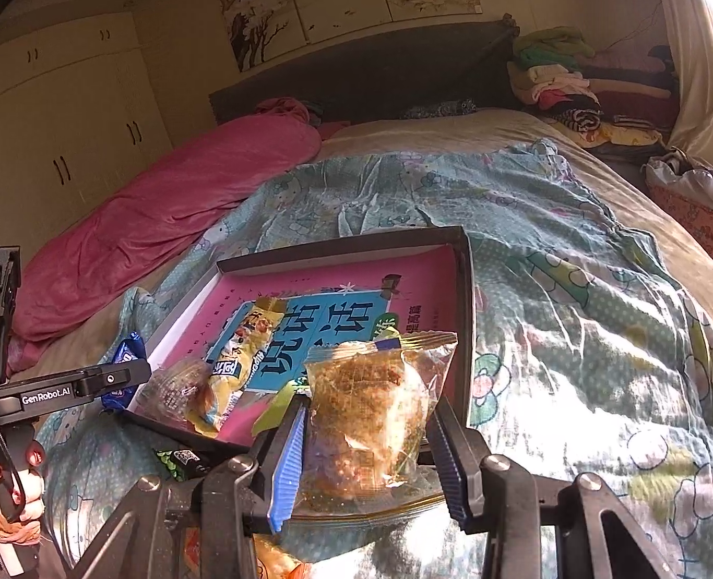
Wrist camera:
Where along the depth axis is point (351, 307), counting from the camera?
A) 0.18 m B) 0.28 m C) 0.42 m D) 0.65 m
B
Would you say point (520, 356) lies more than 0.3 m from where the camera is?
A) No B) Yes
A
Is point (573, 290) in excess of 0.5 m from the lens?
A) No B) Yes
A
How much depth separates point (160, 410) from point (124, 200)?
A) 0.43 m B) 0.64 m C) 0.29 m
A
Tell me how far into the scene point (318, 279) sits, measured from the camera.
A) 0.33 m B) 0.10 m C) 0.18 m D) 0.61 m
A
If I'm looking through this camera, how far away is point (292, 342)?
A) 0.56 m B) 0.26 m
B
